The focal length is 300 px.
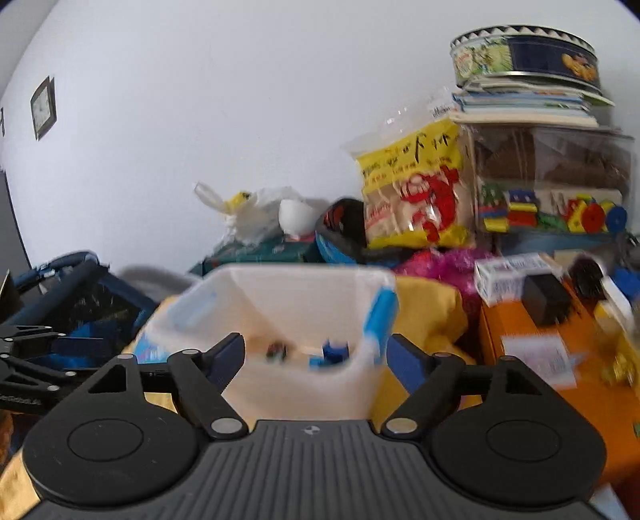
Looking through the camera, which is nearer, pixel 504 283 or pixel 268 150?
pixel 504 283

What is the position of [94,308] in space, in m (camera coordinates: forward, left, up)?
(0.795, 0.745, -0.132)

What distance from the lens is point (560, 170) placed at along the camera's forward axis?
325 mm

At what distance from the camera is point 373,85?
0.553m

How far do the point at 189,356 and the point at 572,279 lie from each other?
408 millimetres

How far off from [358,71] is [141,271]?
1059 millimetres

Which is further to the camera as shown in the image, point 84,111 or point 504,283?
point 84,111

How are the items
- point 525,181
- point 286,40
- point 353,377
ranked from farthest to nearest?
point 286,40 > point 525,181 > point 353,377

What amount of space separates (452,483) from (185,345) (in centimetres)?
31.2

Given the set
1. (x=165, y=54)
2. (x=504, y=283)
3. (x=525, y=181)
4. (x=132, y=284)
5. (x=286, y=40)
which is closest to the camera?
(x=504, y=283)

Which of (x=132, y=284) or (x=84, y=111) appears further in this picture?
(x=132, y=284)

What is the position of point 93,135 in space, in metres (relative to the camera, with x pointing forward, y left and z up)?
(0.822, 0.858, 0.511)

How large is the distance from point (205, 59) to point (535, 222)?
2.797 feet

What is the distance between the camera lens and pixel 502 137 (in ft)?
1.117

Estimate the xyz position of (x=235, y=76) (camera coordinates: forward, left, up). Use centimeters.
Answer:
(63.5, 21.0, 49.7)

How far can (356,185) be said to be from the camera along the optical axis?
0.688 metres

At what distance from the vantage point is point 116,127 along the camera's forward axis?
78.7cm

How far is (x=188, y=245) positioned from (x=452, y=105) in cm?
86.2

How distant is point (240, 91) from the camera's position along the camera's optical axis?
65.3 centimetres

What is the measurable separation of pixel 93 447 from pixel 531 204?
0.525 m

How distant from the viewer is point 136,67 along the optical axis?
673 millimetres

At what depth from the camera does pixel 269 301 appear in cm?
44.6

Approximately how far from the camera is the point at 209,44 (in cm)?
60.4
